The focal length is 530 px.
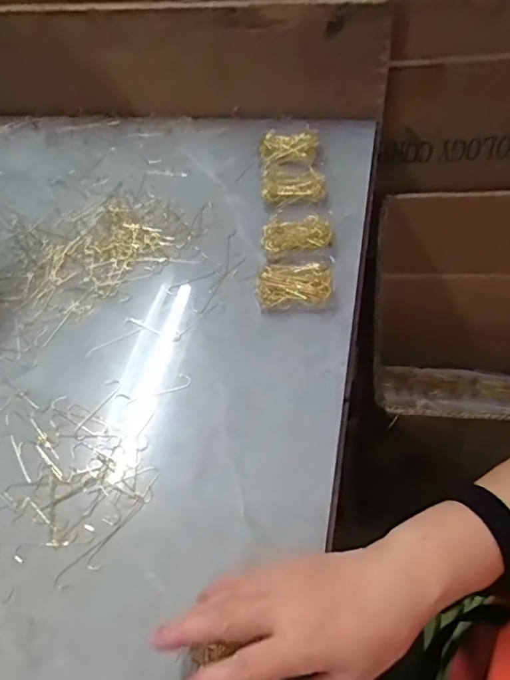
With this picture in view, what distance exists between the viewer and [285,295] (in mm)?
516

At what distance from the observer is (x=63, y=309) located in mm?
559

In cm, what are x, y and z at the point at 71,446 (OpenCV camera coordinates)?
(-15.9, 9.3, 46.0)

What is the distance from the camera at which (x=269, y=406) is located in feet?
1.526

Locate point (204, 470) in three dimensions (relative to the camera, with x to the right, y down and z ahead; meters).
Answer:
(-0.041, 0.108, 0.437)

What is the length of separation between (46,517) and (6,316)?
23.8 cm

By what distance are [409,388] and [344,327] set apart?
53.8 cm

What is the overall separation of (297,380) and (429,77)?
468mm

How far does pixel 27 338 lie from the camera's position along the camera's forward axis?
21.32 inches

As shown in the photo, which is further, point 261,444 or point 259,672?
point 261,444

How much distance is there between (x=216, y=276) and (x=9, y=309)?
22.5 centimetres

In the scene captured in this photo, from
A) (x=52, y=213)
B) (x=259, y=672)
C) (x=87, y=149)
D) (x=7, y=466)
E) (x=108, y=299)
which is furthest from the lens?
(x=87, y=149)

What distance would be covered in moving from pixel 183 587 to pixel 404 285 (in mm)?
614

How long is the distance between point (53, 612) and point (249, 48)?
0.639 meters

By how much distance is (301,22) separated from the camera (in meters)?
0.604

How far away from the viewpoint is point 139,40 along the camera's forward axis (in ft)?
2.351

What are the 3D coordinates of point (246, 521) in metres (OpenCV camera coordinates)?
(-0.006, 0.140, 0.407)

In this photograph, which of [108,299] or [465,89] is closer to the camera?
[108,299]

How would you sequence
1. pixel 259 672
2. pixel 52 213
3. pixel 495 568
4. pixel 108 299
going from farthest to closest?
pixel 52 213 → pixel 108 299 → pixel 495 568 → pixel 259 672

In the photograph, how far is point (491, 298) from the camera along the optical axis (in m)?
0.856

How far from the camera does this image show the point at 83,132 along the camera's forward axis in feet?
2.536

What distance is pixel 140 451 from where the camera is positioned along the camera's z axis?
0.448m

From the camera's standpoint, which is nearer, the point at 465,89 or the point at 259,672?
the point at 259,672
